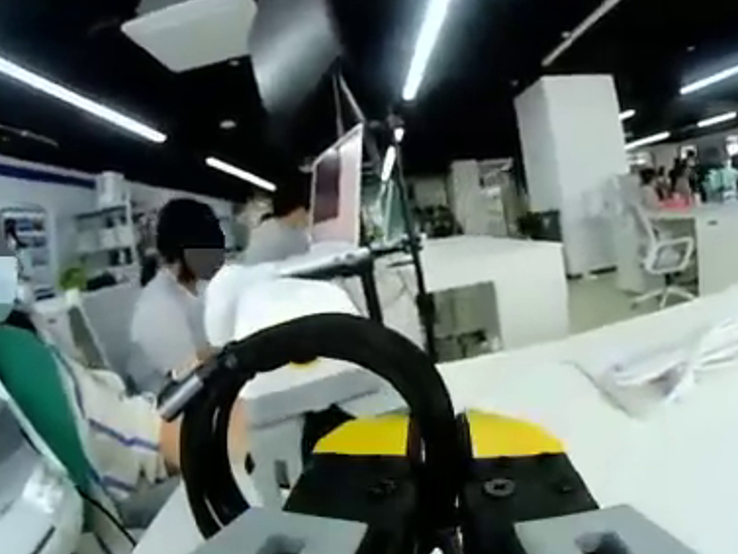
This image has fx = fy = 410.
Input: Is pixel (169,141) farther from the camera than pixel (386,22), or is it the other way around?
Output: pixel (169,141)
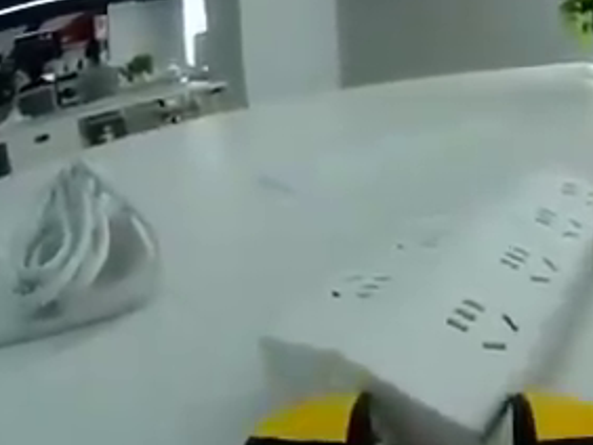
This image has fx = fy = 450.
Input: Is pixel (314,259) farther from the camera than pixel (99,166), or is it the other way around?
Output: pixel (99,166)
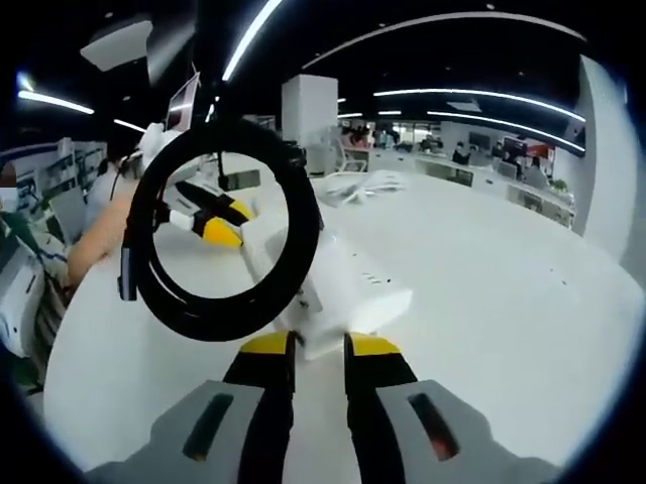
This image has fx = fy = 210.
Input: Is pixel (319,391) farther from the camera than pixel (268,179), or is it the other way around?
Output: pixel (268,179)
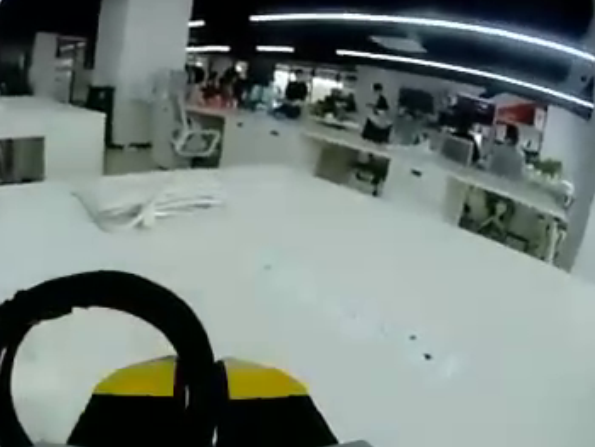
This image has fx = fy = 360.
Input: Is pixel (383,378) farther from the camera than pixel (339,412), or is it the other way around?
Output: pixel (383,378)
